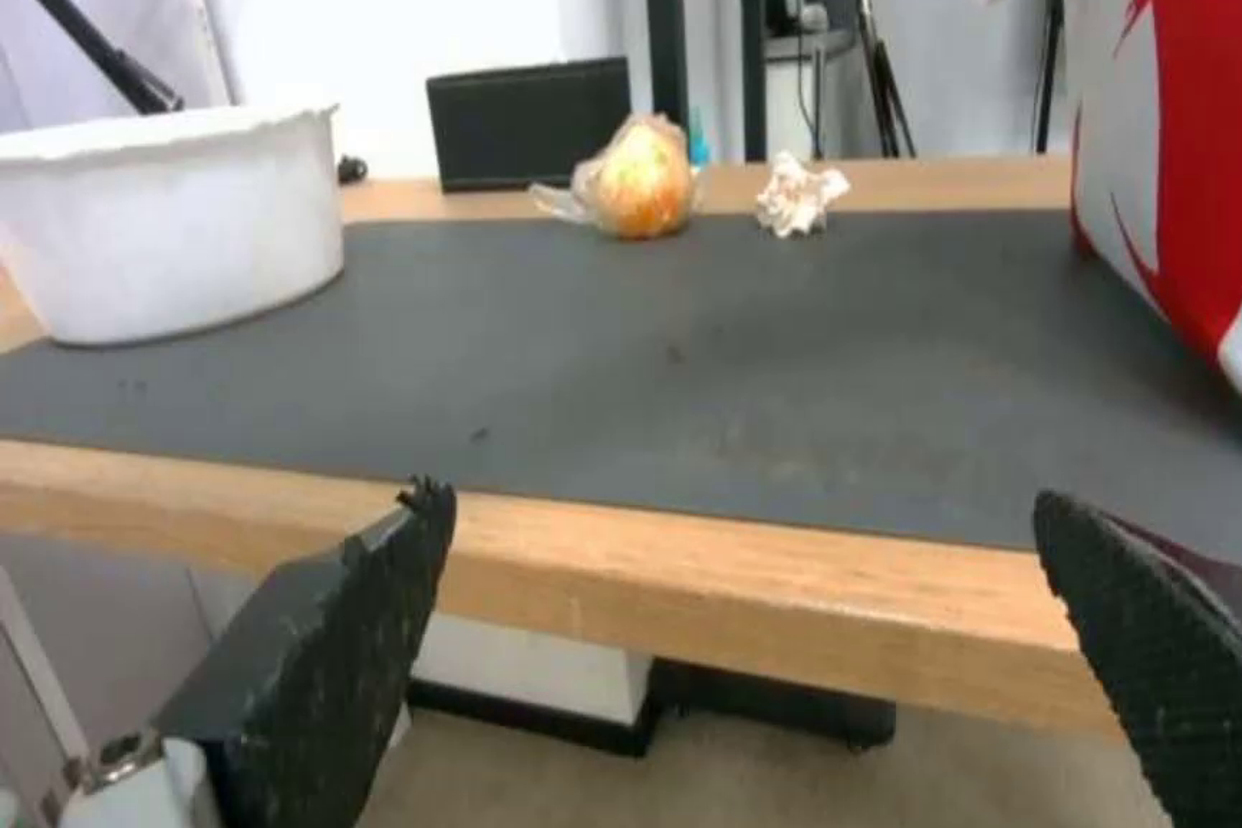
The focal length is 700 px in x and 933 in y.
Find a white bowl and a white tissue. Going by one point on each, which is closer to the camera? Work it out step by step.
White bowl: at (194, 218), depth ≈ 42.4 cm
White tissue: at (791, 204), depth ≈ 52.5 cm
Depths: 42.4 < 52.5
Closer: white bowl
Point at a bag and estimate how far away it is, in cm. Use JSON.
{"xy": [1222, 104], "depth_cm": 23.8}
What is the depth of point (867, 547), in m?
0.228
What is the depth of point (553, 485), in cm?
27.0
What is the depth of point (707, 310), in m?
0.406
